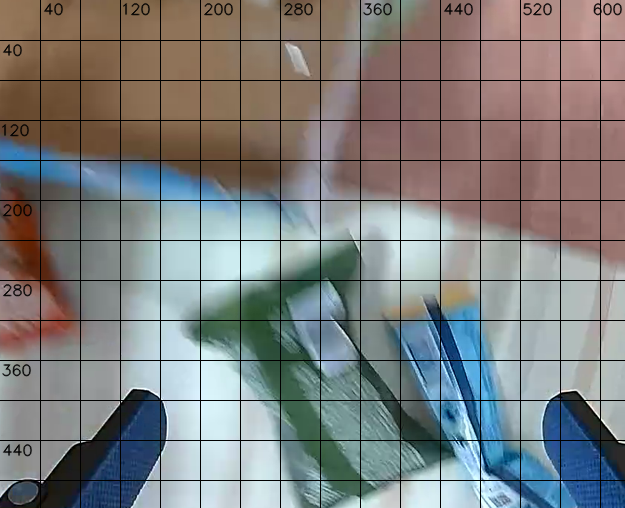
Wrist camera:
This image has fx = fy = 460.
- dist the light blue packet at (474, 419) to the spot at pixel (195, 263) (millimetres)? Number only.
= 152
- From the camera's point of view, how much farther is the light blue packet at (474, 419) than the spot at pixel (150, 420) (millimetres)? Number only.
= 102
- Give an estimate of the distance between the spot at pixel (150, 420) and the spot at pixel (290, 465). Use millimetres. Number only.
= 138
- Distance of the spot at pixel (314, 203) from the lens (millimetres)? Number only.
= 212
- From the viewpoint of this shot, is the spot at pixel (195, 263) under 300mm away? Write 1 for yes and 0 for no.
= 1
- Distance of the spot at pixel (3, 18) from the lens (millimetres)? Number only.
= 222
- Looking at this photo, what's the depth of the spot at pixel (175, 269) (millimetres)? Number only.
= 217
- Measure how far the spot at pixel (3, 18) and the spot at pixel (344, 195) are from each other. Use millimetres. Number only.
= 259
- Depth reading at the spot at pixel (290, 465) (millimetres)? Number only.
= 211
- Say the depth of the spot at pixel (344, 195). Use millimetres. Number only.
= 213
